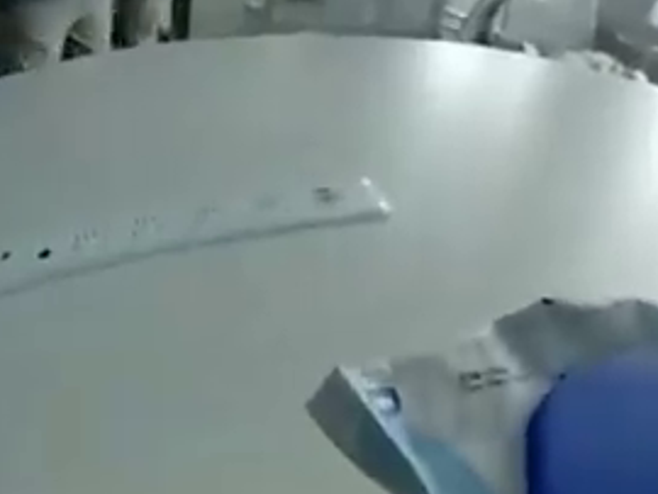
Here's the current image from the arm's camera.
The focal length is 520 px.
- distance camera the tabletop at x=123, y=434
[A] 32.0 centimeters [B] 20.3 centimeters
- B
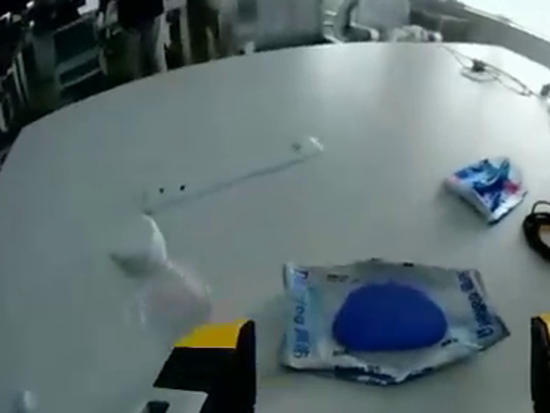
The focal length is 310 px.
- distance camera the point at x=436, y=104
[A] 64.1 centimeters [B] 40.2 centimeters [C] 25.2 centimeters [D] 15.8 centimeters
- A
